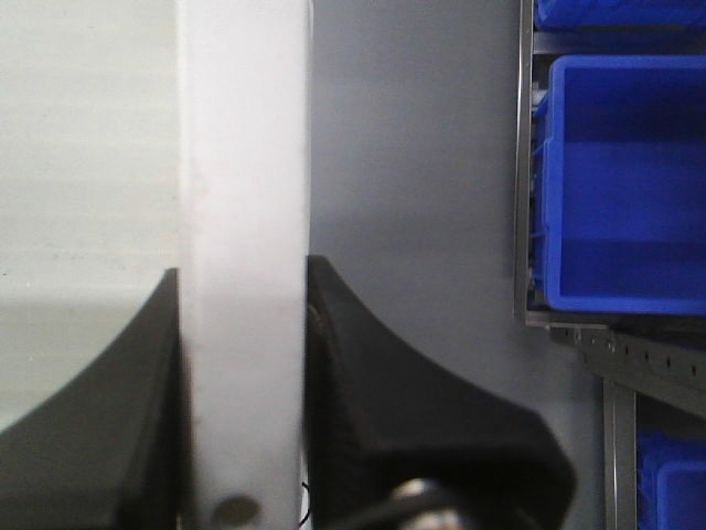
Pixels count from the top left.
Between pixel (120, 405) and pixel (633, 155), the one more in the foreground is pixel (120, 405).
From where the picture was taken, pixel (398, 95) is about 98.5 cm away.
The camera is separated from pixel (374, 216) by 98.7 cm.
